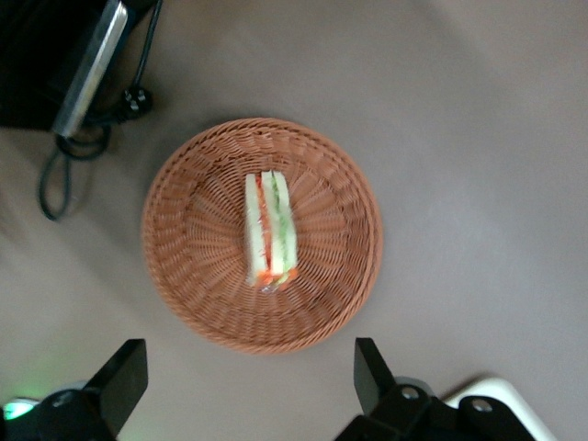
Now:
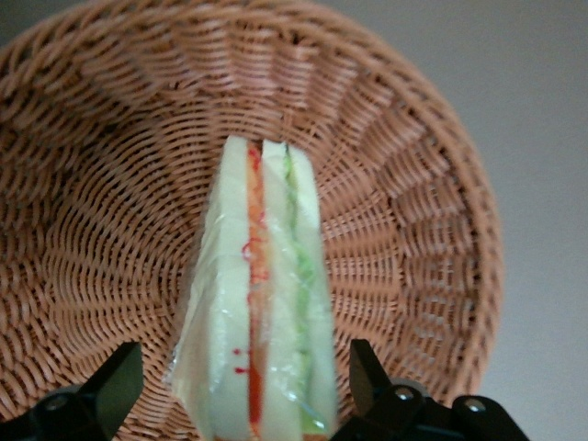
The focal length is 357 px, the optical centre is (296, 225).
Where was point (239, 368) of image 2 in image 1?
[263, 258]
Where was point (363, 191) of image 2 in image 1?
[314, 180]
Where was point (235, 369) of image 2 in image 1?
[262, 258]
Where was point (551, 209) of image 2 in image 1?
[417, 163]
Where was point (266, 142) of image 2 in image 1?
[263, 173]
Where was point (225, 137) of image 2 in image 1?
[245, 175]
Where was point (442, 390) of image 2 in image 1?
[367, 262]
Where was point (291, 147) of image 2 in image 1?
[274, 171]
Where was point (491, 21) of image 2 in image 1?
[357, 79]
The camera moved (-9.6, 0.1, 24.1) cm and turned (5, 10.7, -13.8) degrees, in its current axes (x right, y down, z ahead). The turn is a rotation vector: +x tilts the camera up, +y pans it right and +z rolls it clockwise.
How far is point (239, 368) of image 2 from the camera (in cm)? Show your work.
In image 1: (263, 258)
Lens distortion: small
Without the rotation = (263, 258) rotated by (-5, -10.7, 13.8) degrees = (182, 274)
Parallax in y = 274 - 368 = -94 px
Pixels from centre = 274 - 225 = 49 px
Depth = (focal length · move down - pixels from centre · move ahead) / parallax = (357 · 0.1 - 49 · 24.1) / (-94) = (35.7 - 1180.9) / (-94) = -1145.2 / (-94) = 12.2 cm
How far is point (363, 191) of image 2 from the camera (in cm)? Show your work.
In image 1: (314, 180)
Lens distortion: small
Without the rotation = (314, 180) rotated by (-5, -10.7, 13.8) degrees = (254, 209)
Parallax in x = 254 - 363 = -109 px
Pixels from centre = 254 - 296 = -42 px
Depth = (focal length · move right - pixels from centre · move ahead) / parallax = (357 · (-9.6) - (-42) · 24.1) / (-109) = (-3427.2 - (-1012.2)) / (-109) = -2415 / (-109) = 22.2 cm
